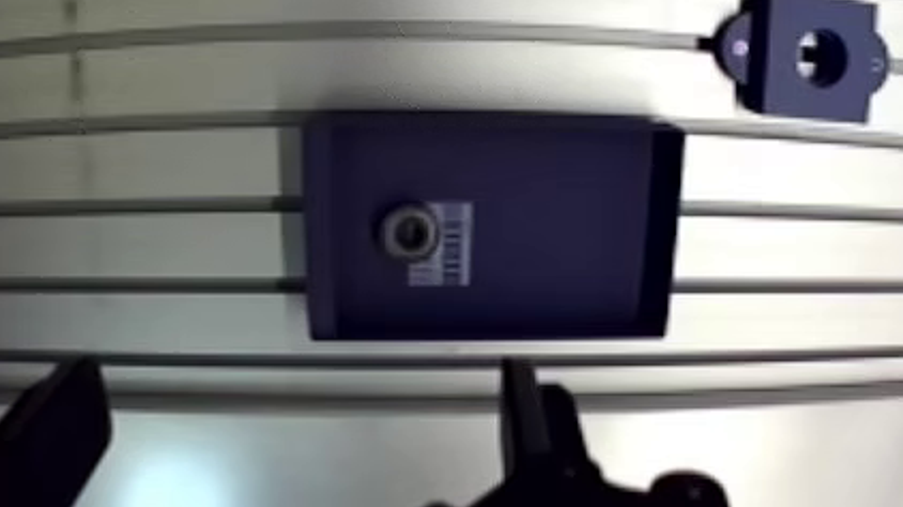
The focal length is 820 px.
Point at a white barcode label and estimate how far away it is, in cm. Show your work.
Pixel: (446, 270)
Edges: (440, 202), (440, 285)
Size in pixels = 285 - 202 = 83 px
Physical size ~ 4.9 cm
Depth = focal length * physical size / size in pixels = 820 * 4.9 / 83 = 48.4 cm
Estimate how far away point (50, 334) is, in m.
0.487
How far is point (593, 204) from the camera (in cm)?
47.2
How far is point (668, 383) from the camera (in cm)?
52.3
